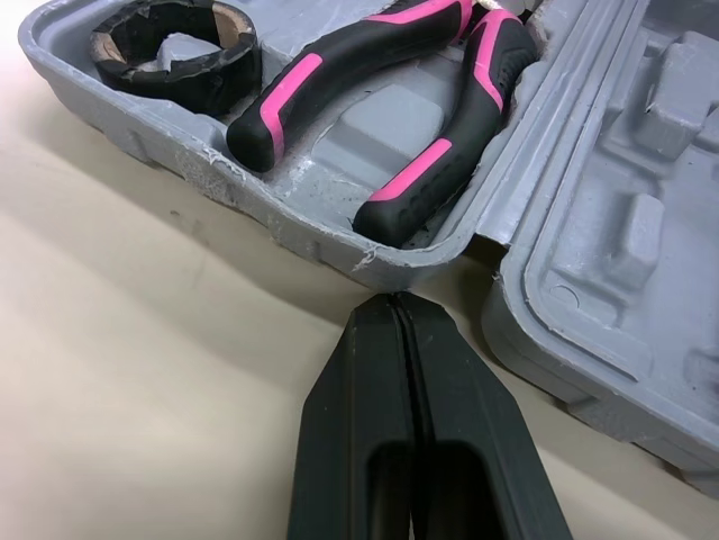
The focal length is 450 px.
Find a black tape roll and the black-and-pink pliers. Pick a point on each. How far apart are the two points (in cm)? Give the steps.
Black tape roll: pixel (208, 83), depth: about 10.7 cm
Black-and-pink pliers: pixel (412, 28), depth: about 12.6 cm
Gap in the image plane: about 5.7 cm
Depth gap = 12.6 - 10.7 = 1.9 cm
Distance = sqrt(gap in the image plane^2 + depth gap^2) = sqrt(5.7^2 + 1.9^2) = 6.0 cm
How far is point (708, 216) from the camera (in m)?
0.120
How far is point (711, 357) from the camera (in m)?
0.096
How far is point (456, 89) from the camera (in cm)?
13.3
